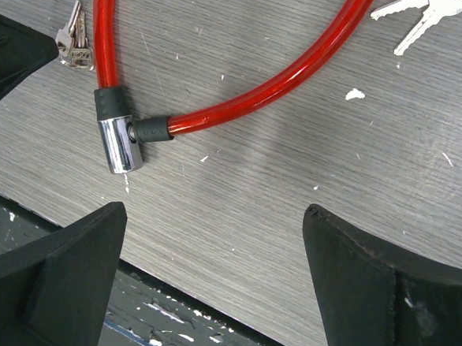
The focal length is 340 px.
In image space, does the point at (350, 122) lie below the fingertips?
no

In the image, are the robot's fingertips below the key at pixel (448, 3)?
yes

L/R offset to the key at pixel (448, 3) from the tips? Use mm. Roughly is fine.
123 millimetres right

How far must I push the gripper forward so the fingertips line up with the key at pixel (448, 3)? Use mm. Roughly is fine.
approximately 96 millimetres

